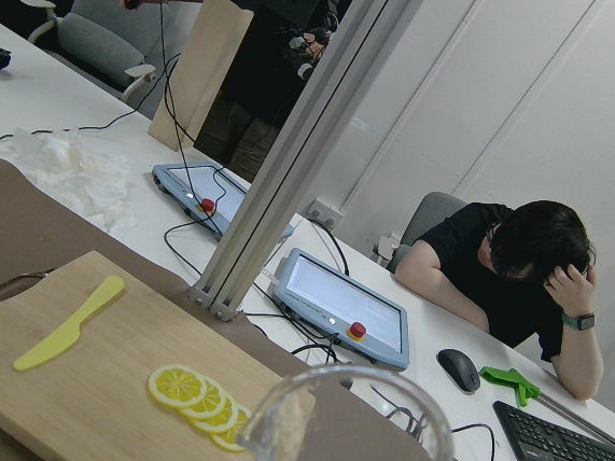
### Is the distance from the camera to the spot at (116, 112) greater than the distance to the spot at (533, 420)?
yes

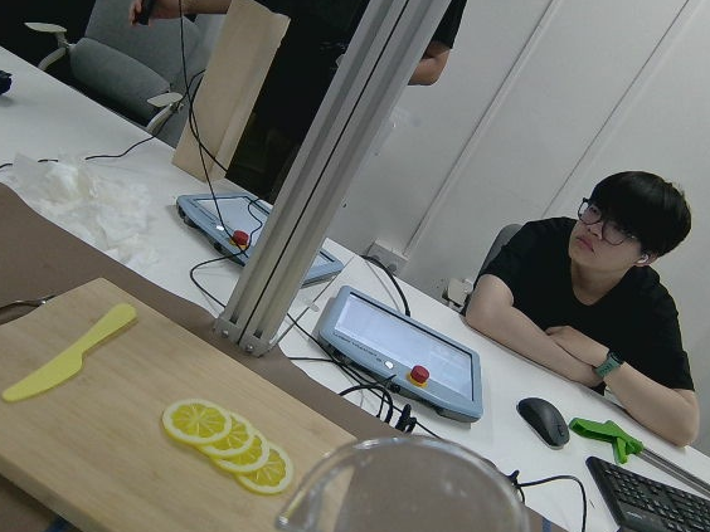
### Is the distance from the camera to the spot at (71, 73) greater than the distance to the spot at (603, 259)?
yes

